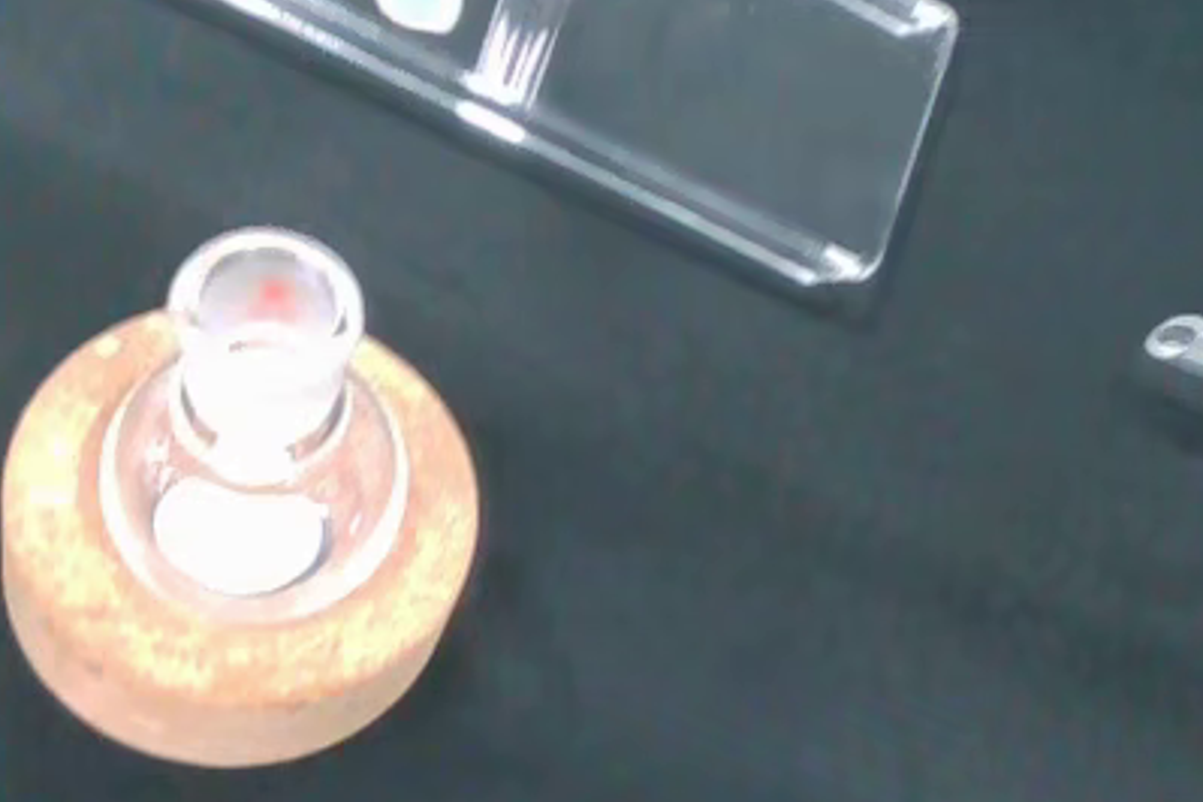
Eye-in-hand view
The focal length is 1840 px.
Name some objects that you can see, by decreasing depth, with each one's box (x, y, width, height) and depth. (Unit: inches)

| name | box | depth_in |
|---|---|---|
| small glass pear-shaped flask | [99, 229, 311, 392] | 12.0 |
| round cork ring | [0, 314, 479, 455] | 11.9 |

